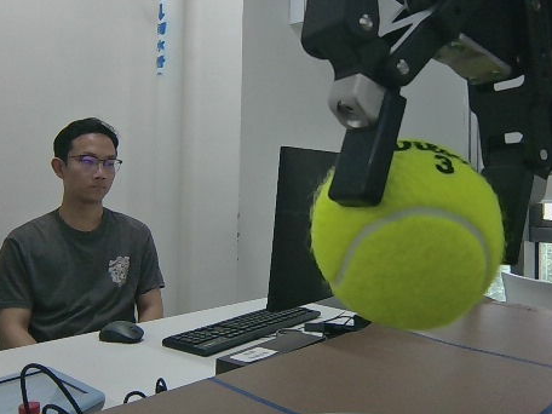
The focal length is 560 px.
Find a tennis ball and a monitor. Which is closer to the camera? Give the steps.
Tennis ball: at (410, 260), depth ≈ 16.5 cm
Monitor: at (297, 283), depth ≈ 110.8 cm
Compare the depths: 16.5 < 110.8
Closer: tennis ball
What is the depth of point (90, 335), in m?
1.345
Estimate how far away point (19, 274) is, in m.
1.548
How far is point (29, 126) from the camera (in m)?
2.334
